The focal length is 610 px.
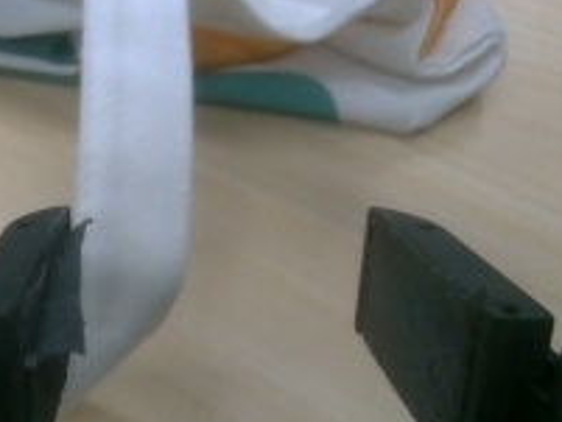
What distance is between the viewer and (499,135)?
8.45 inches

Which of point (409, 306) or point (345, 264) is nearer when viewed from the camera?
point (409, 306)

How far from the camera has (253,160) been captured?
0.202 m

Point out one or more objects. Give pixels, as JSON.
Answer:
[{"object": "tote", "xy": [297, 1]}, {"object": "strap", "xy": [127, 180]}]

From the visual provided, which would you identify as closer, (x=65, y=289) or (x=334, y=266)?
(x=65, y=289)

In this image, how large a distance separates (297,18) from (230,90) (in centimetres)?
4.0

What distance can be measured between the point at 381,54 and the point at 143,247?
4.99 inches

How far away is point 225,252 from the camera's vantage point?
0.595 ft

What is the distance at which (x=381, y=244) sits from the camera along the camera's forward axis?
0.099 meters

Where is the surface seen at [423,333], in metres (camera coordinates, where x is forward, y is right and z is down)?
(0.088, 0.019, 0.017)

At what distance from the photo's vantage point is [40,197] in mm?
187

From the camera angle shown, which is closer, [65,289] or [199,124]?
[65,289]

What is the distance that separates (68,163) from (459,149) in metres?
0.128

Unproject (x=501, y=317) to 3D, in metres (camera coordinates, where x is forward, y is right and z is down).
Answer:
(0.075, 0.024, 0.012)

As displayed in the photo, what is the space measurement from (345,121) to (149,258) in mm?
125

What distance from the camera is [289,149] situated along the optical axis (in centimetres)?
20.5

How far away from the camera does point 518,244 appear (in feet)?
0.627

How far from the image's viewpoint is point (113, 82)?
0.392 ft
